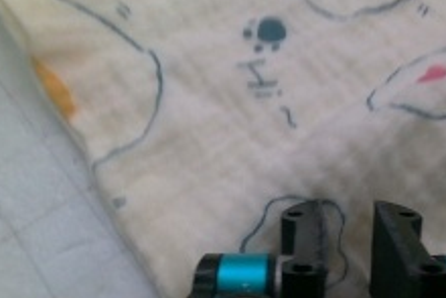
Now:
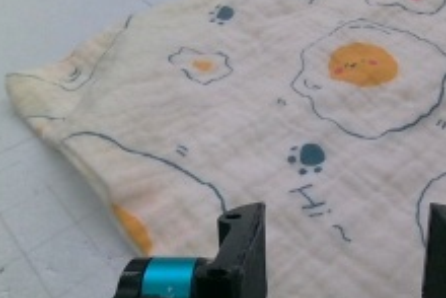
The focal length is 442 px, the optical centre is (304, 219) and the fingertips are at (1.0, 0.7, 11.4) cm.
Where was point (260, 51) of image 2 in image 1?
out of view
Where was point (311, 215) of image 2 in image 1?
[258, 96]
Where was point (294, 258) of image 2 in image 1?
[231, 138]
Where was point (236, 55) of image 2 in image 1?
out of view
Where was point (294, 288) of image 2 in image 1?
[225, 170]
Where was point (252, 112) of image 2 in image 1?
out of view
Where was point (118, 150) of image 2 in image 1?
out of view
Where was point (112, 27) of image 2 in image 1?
out of view
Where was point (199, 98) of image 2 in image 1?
out of view
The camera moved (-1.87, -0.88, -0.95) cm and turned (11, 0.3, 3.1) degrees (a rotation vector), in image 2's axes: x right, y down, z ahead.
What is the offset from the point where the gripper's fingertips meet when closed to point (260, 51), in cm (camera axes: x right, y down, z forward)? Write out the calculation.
Match in image 1: out of view, so can't triangulate
Depth ≈ 22.1 cm
Right of the camera = (x − centre x) × depth / focal length = (260 − 304) × 22.1 / 442 = -2.2 cm
Down from the camera = (y − centre y) × depth / focal length = (51 − 219) × 22.1 / 442 = -8.4 cm
From the fingertips = (right, down, depth) − fingertips = (-2.2, -8.4, 22.1) − (1.0, 0.7, 11.4) = (-3.2, -9.1, 10.7) cm
If I closed now, would that point be between the fingertips? no
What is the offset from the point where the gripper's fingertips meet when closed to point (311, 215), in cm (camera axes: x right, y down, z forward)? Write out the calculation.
Match in image 1: (258, 96)
Lens distortion: small
Corrected for the turn = (258, 96) rotated by (-11, -0.3, -3.1) degrees = (253, 186)
Disparity in x = 253 − 311 = -58 px
Pixels from centre = 253 − 304 = -51 px
Depth = (focal length × move right − pixels from centre × move ahead) / disparity = (442 × (-1.87) − (-51) × (-0.95)) / (-58) = (-826.54 − 48.45) / (-58) = -874.99 / (-58) = 15.1 cm
Right of the camera = (x − centre x) × depth / focal length = (311 − 304) × 15.1 / 442 = 0.2 cm
Down from the camera = (y − centre y) × depth / focal length = (215 − 219) × 15.1 / 442 = -0.1 cm
From the fingertips = (right, down, depth) − fingertips = (0.2, -0.1, 15.1) − (1.0, 0.7, 11.4) = (-0.8, -0.8, 3.7) cm
If I closed now, would that point be between the fingertips? no
